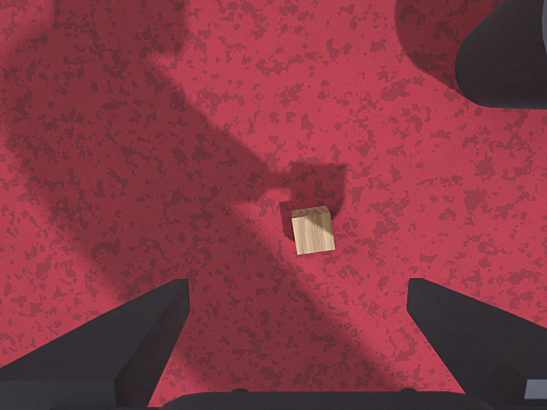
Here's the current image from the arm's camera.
Distance from the fingertips to the block: 6 cm.
The off-center distance of the spot at (510, 138) from the gripper centerline is 13 cm to the right.
Counting only the direction the gripper points, the spot at (247, 16) is ahead of the jaw tips by 8 cm.
The Euclidean distance from the gripper fingertips to the spot at (434, 1) is 18 cm.
Counting only the direction the gripper points, the spot at (510, 138) is ahead of the jaw tips by 7 cm.
The lateral correction needed for the spot at (247, 16) is to the left.
